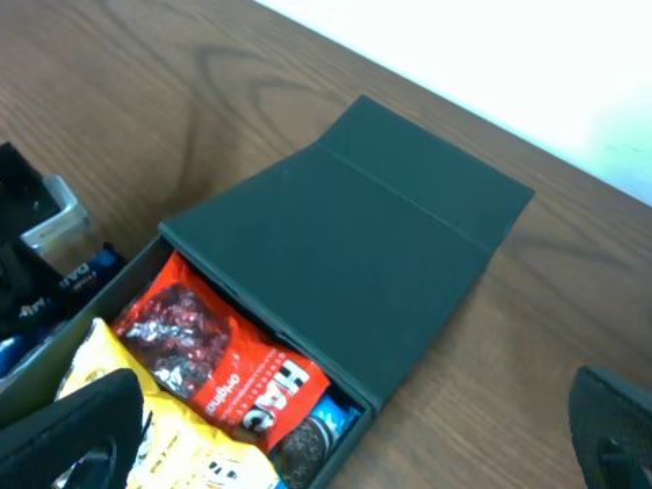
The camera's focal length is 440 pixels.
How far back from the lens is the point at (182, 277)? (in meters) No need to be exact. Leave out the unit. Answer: 0.33
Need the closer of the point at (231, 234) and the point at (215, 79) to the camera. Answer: point at (231, 234)
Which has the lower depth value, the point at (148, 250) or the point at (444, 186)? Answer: point at (148, 250)
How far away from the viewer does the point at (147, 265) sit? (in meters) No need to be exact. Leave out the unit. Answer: 0.33
